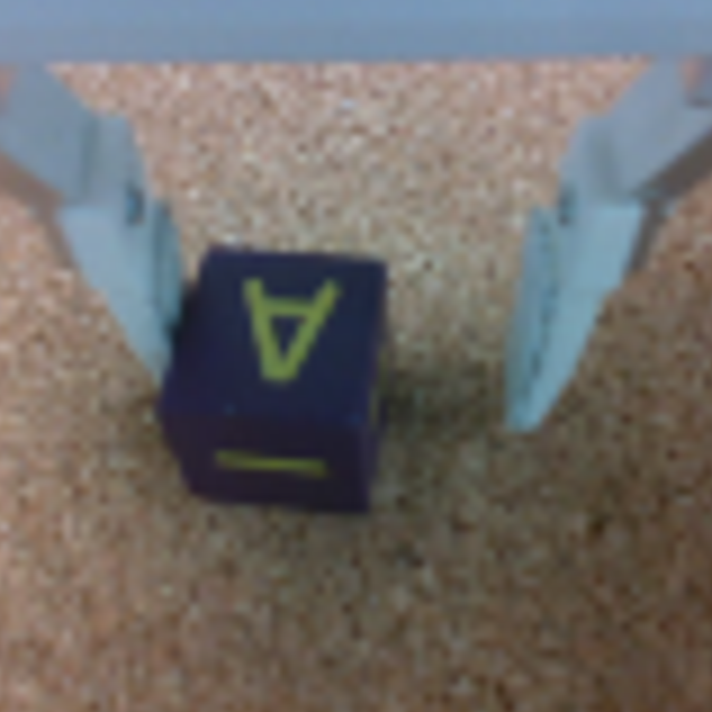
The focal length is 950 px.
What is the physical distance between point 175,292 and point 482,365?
6.2 centimetres

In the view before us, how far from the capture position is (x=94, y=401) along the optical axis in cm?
19.3

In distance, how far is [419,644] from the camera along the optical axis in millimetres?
160

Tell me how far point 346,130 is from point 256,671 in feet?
0.429

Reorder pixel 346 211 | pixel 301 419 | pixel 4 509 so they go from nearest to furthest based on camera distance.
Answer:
1. pixel 301 419
2. pixel 4 509
3. pixel 346 211

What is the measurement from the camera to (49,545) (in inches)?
6.92

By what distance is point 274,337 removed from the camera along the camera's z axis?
0.550ft

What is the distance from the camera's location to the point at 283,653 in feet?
0.528

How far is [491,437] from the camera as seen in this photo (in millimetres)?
181

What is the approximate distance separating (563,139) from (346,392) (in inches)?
4.05

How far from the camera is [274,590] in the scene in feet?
0.549

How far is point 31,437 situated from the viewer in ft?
0.622

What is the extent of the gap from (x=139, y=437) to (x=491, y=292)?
0.078m

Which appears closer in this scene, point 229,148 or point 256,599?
point 256,599

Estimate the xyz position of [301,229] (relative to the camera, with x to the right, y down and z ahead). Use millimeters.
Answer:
(-12, -29, 215)

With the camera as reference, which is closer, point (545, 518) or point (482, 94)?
point (545, 518)

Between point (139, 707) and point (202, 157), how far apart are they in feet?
0.422

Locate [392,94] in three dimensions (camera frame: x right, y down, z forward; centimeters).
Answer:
(0.9, -6.6, 23.8)

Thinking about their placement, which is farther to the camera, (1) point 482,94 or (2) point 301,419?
(1) point 482,94

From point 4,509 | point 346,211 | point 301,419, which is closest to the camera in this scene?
point 301,419

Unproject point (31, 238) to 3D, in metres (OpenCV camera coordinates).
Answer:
(-0.074, -0.027, 0.220)

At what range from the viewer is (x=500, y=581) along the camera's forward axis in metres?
0.165
